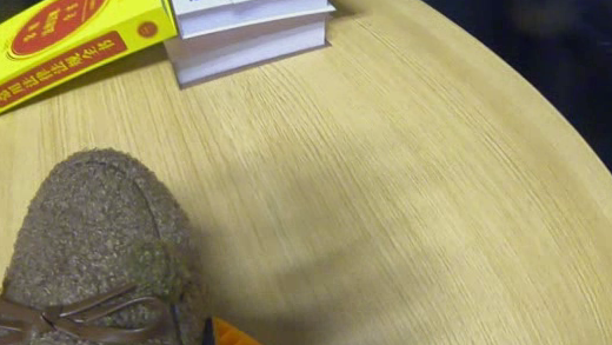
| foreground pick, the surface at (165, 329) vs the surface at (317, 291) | the surface at (165, 329) |
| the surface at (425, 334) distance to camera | 20.7 cm |
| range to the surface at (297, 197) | 26.0 cm |
